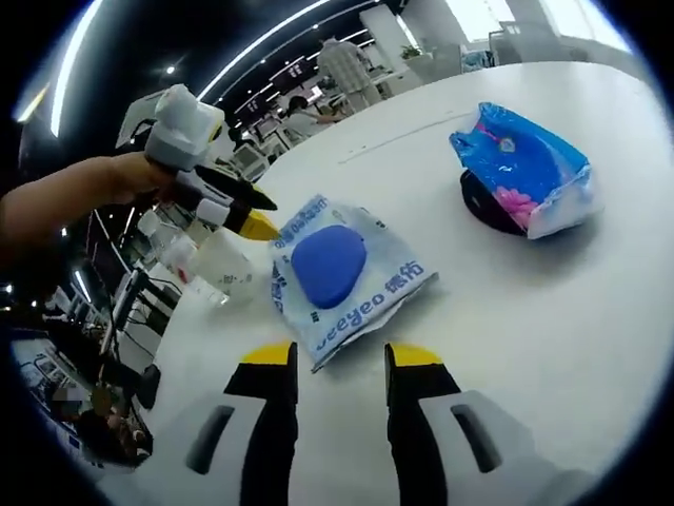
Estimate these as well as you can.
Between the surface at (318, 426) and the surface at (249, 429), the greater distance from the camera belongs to the surface at (318, 426).
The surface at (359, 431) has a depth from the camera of 135 millimetres.
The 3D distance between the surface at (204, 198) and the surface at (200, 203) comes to 7 millimetres.
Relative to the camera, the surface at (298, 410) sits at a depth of 151 millimetres.
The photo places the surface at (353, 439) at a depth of 129 millimetres.
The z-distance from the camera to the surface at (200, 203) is 179 millimetres.
